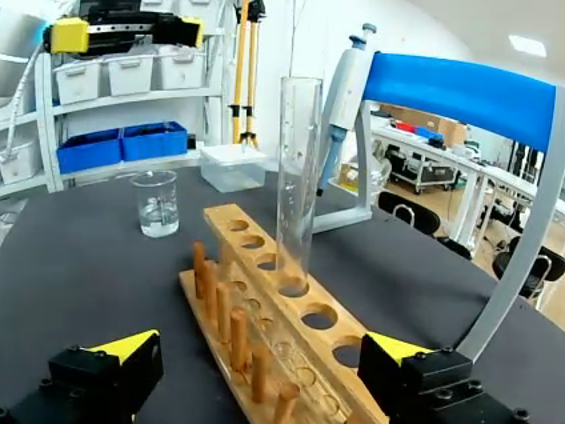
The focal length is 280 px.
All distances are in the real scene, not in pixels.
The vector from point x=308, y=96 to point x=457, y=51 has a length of 224.2 in.
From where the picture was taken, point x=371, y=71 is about 12.1 in away.
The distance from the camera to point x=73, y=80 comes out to 44.5 in.
